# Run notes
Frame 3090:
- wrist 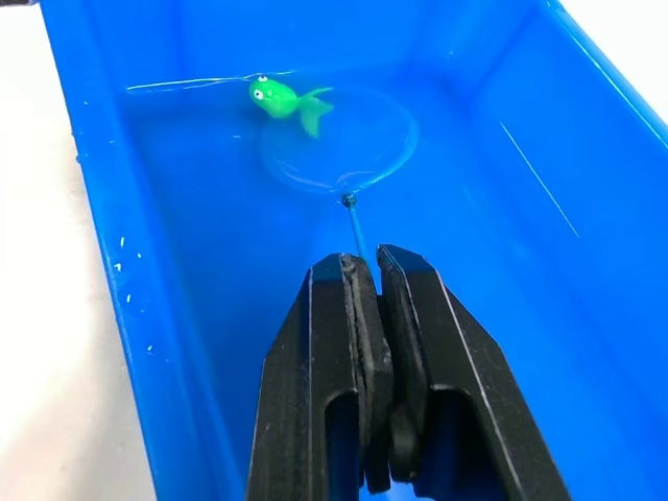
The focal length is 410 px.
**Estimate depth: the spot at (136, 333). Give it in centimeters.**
8.1 centimeters

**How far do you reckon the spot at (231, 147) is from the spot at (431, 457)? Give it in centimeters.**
15.4 centimeters

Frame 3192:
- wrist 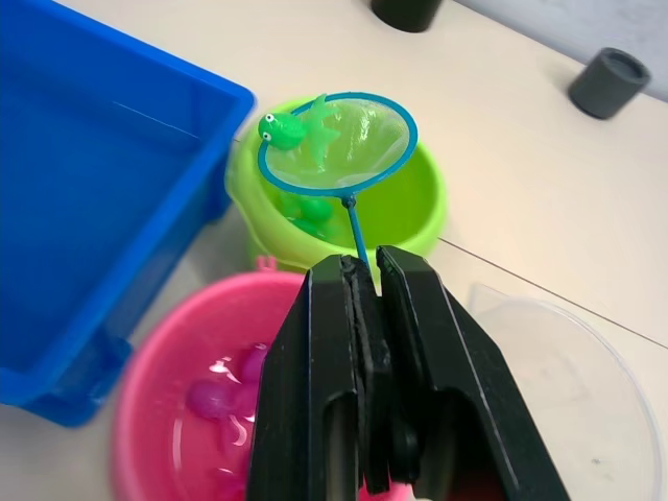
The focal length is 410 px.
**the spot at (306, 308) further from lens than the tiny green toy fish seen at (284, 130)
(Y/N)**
N

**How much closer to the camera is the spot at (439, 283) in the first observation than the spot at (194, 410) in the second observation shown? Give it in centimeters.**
13.4 centimeters

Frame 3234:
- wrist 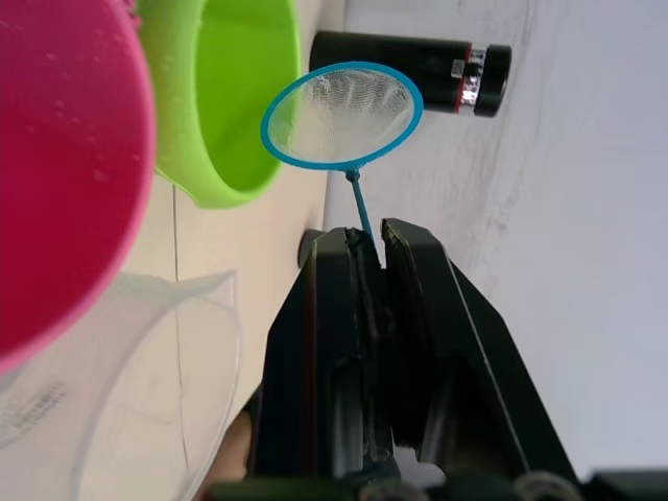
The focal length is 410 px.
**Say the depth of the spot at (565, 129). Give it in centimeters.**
58.5 centimeters

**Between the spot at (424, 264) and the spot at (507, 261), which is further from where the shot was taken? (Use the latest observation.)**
the spot at (507, 261)

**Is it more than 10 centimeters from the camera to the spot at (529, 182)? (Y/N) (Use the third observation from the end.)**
Y

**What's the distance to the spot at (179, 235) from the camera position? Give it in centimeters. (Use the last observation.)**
30.5 centimeters

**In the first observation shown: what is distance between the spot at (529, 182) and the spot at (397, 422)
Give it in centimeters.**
17.6 centimeters

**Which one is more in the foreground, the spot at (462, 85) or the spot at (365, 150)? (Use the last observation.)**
the spot at (365, 150)

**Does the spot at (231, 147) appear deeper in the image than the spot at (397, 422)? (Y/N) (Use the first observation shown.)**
Y

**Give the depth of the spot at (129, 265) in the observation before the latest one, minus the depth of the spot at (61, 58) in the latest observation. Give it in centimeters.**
4.6 centimeters

